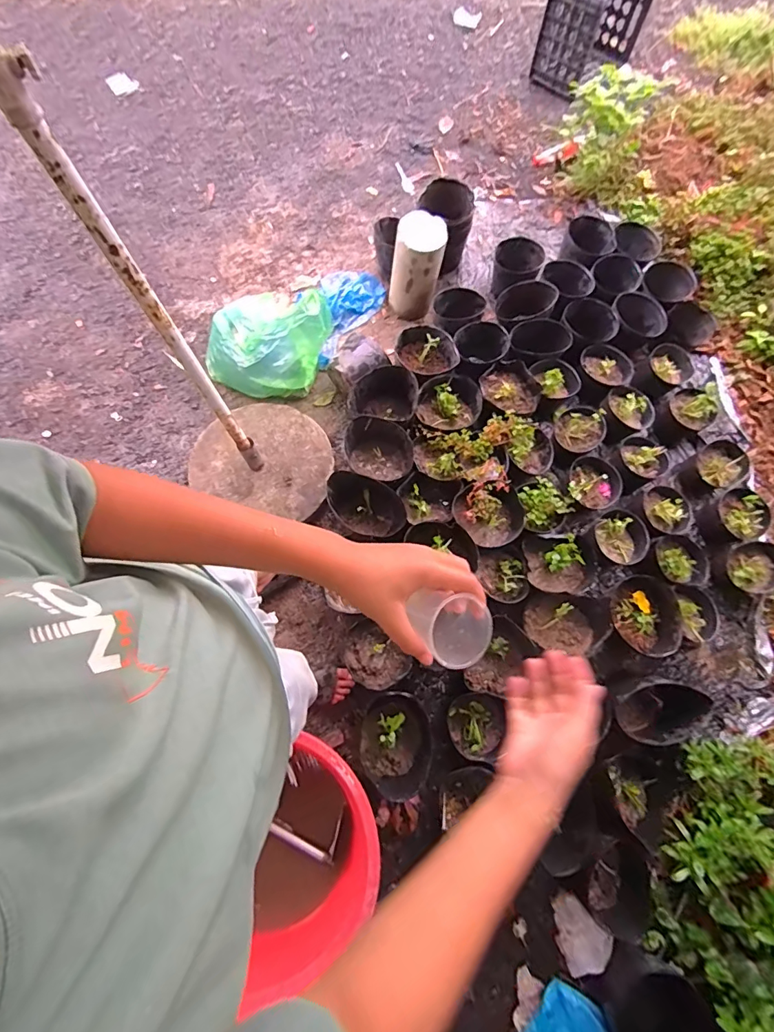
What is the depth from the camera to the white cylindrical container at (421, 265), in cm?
146.8
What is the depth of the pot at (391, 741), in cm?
110.9
